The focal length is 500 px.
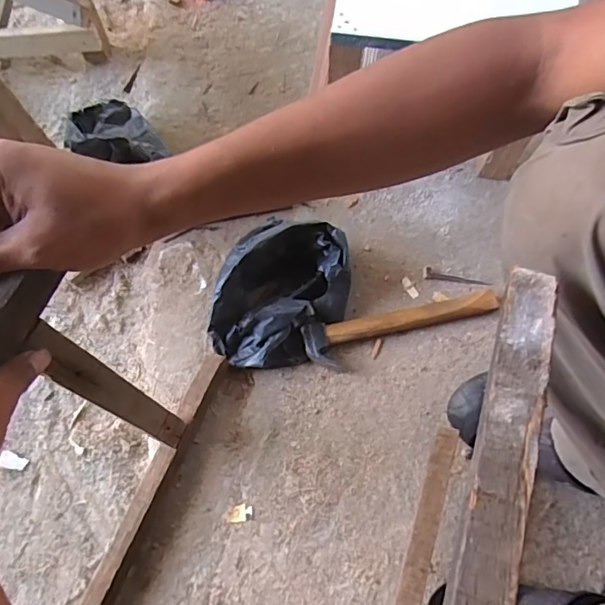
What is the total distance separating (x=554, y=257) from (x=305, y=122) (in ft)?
0.501

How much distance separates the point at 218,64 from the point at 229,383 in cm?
54.2

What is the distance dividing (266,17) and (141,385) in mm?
674

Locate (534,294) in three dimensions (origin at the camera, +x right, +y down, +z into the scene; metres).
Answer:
(0.112, -0.004, 0.247)

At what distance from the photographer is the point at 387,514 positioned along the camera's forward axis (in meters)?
0.551

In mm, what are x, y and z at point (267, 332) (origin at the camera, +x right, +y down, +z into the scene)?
(-42, 35, 585)

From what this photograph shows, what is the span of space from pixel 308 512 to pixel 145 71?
2.384ft

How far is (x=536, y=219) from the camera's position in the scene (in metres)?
0.255

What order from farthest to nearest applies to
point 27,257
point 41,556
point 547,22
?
point 41,556 → point 547,22 → point 27,257

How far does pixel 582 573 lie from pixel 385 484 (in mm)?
212

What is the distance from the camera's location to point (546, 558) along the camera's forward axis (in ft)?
1.751

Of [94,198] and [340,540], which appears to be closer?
[94,198]

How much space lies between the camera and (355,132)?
0.291 metres

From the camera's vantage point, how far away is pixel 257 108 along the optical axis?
78.8cm

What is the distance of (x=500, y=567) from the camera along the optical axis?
0.196m

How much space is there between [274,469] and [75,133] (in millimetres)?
506

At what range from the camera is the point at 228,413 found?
59.1cm

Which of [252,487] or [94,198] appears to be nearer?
[94,198]

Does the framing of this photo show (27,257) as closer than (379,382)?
Yes

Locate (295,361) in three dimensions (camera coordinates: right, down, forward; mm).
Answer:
(-9, 73, 612)

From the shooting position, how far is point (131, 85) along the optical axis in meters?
0.815

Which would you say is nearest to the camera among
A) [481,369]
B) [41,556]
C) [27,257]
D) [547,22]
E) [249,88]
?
[27,257]

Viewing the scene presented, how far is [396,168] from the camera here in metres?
0.314
